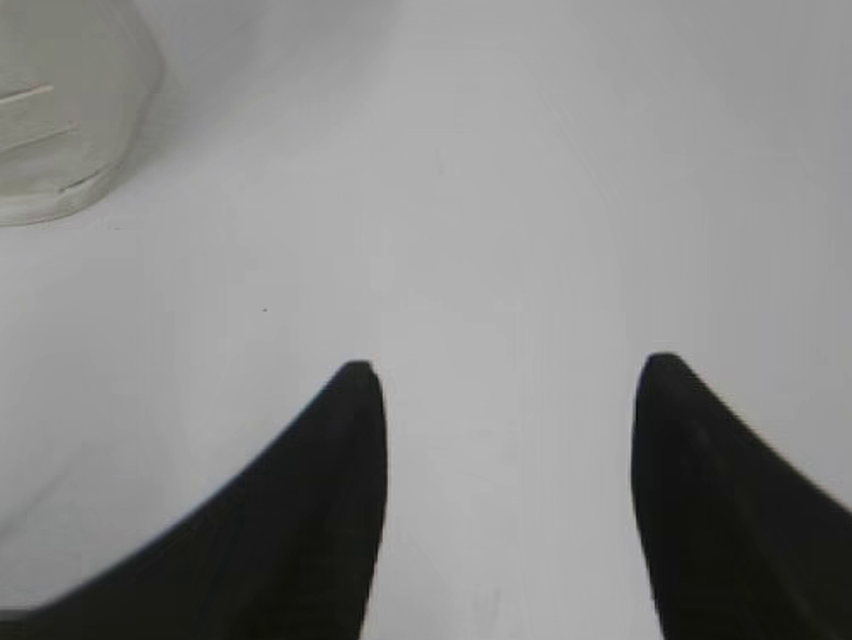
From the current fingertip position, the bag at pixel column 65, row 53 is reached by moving 7 inches to the left, 0 inches up and 10 inches forward.
